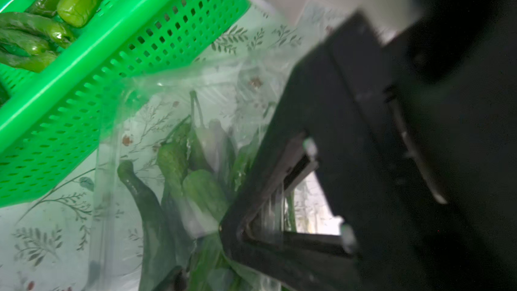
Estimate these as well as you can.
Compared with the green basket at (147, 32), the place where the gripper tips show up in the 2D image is lower.
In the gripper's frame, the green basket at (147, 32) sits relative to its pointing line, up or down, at 0.097 meters up.
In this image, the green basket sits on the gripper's left.
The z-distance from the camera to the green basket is 0.134 meters.
